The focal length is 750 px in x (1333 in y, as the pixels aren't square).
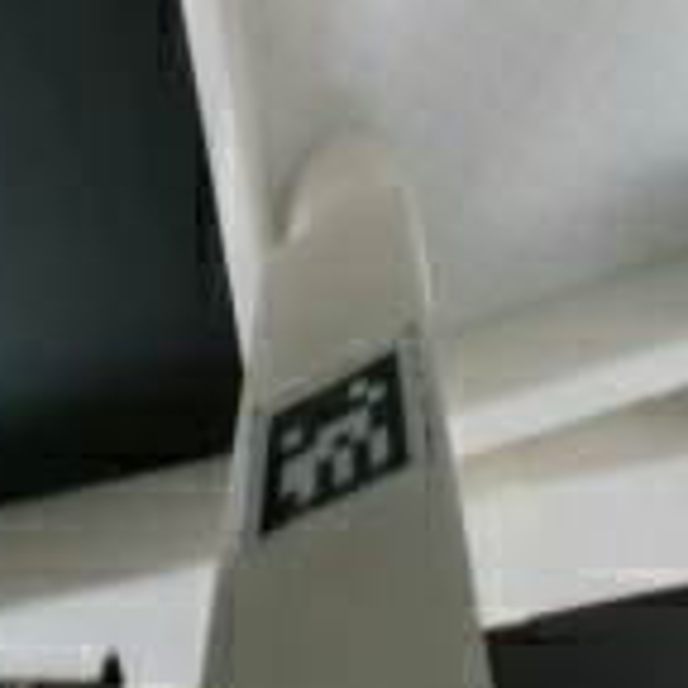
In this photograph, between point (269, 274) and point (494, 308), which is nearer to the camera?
point (269, 274)

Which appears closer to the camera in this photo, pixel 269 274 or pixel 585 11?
pixel 269 274

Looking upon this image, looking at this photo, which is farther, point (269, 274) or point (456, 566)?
point (269, 274)

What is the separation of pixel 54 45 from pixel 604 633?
170mm

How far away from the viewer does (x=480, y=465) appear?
0.177 meters

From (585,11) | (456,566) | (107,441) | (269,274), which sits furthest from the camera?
(107,441)

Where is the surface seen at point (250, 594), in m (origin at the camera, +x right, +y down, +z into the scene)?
(-0.012, 0.018, 0.096)

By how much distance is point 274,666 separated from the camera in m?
0.087

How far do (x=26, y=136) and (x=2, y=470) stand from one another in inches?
2.03

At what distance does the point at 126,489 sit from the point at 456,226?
91mm

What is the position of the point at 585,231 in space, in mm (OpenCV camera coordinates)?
(61, -16, 187)

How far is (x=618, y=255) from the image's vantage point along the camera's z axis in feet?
0.619

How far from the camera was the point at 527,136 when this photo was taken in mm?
182

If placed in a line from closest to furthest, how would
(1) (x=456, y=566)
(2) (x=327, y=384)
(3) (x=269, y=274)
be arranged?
(1) (x=456, y=566) → (2) (x=327, y=384) → (3) (x=269, y=274)

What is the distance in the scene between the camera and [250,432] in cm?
12.0

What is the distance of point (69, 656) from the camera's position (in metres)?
0.177

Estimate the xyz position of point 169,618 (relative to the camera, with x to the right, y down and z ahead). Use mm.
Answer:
(-40, 35, 175)

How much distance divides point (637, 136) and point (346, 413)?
10.6 centimetres

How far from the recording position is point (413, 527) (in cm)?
9.3

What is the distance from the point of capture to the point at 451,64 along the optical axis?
17.8 cm

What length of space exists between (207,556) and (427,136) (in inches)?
2.99

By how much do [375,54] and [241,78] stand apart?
0.032 meters

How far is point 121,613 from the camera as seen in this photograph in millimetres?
175
